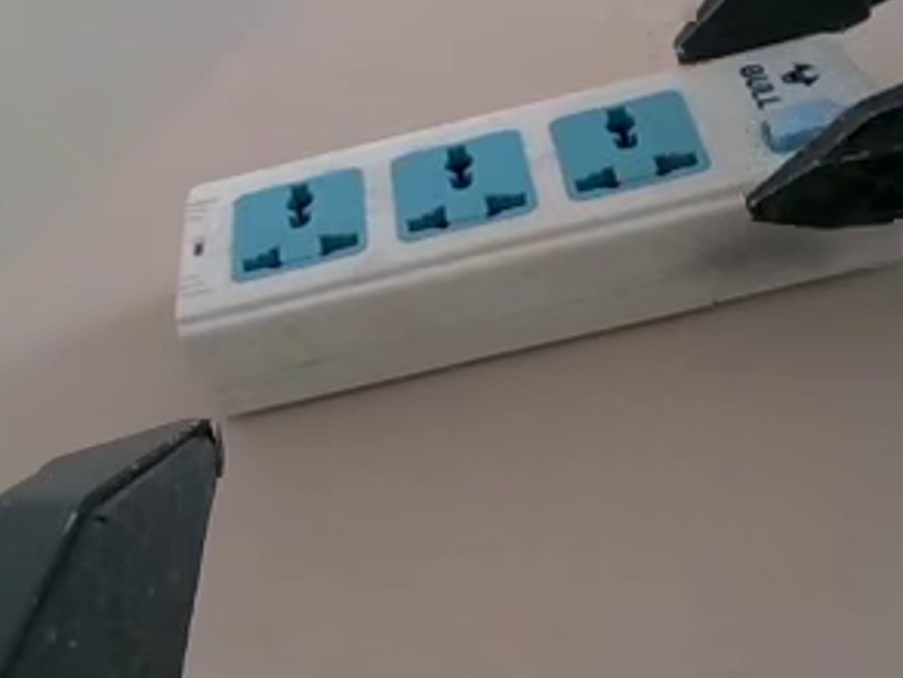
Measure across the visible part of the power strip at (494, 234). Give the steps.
Real span ≈ 14.1 cm
Endpoints: (180, 309), (768, 170)
Span in pixels = √((768 − 180)² + (309 − 170)²) = 604 px
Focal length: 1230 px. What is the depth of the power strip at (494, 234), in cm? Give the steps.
Distance from the camera = focal length × real span / span in pixels = 1230 × 14.1 / 604 = 28.7 cm
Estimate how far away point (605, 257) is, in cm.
28.3
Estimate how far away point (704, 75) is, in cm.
30.8
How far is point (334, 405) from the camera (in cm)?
30.0
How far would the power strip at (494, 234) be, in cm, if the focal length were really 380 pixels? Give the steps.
Distance from the camera = focal length × real span / span in pixels = 380 × 14.1 / 604 = 8.9 cm
